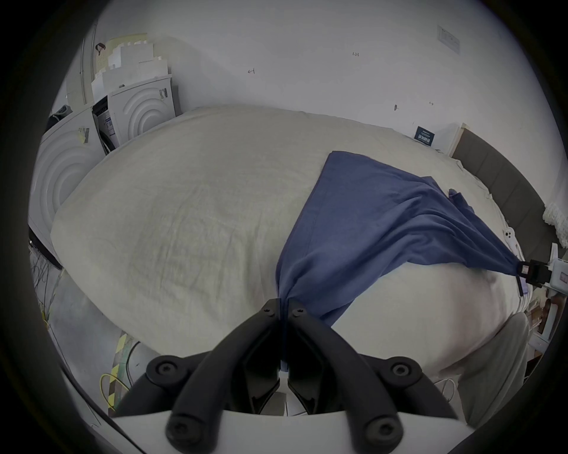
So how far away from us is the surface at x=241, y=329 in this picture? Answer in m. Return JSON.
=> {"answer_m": 0.071}
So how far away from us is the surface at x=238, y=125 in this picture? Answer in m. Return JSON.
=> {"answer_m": 0.561}
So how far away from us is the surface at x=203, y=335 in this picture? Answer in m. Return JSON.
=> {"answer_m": 0.144}
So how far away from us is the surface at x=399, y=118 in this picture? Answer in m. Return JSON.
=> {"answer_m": 0.818}
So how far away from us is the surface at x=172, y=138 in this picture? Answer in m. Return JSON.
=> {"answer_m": 0.482}
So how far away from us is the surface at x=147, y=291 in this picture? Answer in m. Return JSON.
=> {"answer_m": 0.163}
